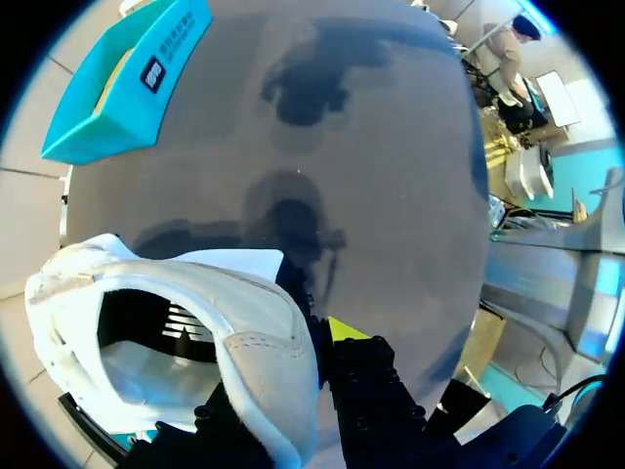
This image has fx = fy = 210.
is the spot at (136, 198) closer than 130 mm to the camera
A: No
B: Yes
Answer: A: No
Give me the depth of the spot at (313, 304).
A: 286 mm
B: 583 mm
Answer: A: 286 mm
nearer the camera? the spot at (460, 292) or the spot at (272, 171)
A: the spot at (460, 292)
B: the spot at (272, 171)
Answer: B: the spot at (272, 171)
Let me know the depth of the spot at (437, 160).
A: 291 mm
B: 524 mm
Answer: A: 291 mm
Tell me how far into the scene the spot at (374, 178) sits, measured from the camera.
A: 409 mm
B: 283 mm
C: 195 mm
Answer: B: 283 mm
